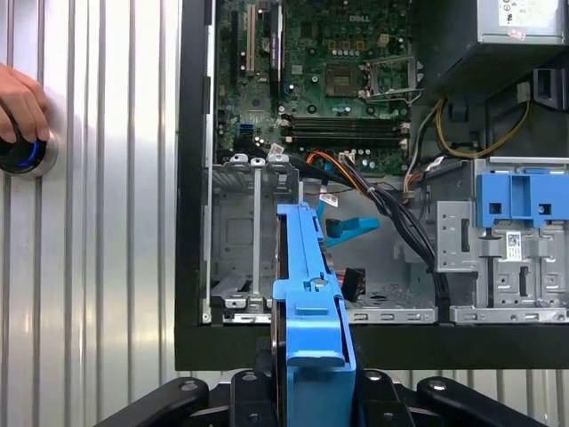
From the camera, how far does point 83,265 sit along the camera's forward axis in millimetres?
452

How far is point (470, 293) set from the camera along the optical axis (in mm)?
307

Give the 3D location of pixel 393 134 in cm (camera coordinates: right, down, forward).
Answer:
(13.9, -10.4, 44.0)

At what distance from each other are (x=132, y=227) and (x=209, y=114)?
233 millimetres

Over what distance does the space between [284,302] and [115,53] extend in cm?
47.5

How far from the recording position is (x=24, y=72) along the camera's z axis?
463mm

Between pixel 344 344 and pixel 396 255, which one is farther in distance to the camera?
pixel 396 255

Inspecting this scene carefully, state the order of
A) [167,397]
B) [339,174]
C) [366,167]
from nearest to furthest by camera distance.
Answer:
1. [167,397]
2. [339,174]
3. [366,167]

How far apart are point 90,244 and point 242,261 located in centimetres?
19.9

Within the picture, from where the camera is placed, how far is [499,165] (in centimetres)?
30.4

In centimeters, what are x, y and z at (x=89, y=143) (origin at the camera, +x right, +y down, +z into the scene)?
(-25.4, -9.7, 46.0)

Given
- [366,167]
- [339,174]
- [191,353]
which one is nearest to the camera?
[191,353]

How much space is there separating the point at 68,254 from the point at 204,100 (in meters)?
0.303

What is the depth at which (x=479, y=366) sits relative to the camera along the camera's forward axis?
0.285 meters

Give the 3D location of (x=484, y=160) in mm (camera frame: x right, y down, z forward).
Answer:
(175, -49, 304)

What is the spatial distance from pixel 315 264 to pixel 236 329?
148 millimetres

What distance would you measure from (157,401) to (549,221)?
33.5 centimetres

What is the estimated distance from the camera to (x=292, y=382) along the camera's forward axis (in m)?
0.109

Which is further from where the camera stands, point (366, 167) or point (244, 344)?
point (366, 167)

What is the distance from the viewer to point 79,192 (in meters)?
0.457

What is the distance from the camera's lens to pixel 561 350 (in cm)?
28.6

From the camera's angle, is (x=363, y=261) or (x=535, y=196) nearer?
(x=535, y=196)

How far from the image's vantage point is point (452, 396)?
10.4 centimetres
